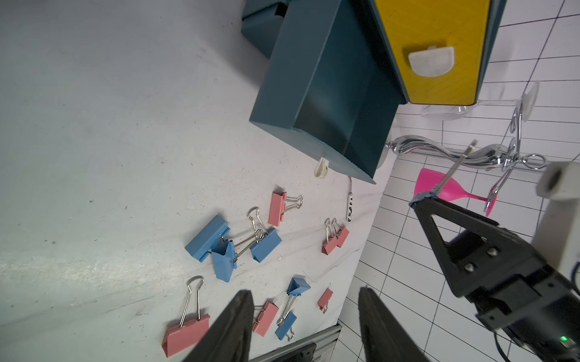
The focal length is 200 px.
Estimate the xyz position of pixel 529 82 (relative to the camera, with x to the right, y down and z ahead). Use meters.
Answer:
(0.499, -0.204, 0.442)

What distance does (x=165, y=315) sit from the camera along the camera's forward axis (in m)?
0.246

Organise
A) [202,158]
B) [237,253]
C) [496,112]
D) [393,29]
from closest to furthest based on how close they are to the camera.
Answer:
[393,29]
[202,158]
[237,253]
[496,112]

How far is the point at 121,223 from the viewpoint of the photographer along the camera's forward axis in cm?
19.3

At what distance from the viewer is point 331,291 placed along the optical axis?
0.595 meters

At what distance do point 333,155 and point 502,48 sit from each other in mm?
488

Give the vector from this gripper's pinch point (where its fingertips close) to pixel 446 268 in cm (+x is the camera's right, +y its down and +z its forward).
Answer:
(12.7, 2.0, 8.2)

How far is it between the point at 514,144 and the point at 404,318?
0.586m

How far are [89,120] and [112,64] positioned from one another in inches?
1.84

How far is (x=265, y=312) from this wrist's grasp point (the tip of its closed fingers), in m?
0.343

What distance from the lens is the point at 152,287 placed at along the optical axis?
22.8cm

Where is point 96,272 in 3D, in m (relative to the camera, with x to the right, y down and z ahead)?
(-0.187, 0.078, 0.187)

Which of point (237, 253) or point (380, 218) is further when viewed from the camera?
point (380, 218)

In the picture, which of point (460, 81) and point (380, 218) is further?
point (380, 218)

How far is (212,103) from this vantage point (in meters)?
0.231

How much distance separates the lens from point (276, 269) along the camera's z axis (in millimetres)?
396

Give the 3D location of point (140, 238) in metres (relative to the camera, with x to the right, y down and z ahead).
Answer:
(-0.163, 0.054, 0.207)

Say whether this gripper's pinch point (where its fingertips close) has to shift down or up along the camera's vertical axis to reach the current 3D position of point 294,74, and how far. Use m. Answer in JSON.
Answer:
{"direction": "up", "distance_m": 0.128}

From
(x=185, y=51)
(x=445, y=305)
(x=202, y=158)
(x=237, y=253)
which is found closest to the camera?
(x=185, y=51)

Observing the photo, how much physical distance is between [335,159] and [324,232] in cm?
32.7

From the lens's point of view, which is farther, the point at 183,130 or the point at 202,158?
the point at 202,158

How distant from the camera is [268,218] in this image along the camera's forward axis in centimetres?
34.4

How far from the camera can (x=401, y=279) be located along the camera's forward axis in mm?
735

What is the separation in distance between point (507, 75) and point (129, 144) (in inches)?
27.39

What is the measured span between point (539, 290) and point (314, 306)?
50.6 centimetres

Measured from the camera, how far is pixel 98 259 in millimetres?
186

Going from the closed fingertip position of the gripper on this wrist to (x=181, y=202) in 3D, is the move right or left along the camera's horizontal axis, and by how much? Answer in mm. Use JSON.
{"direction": "left", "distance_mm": 134}
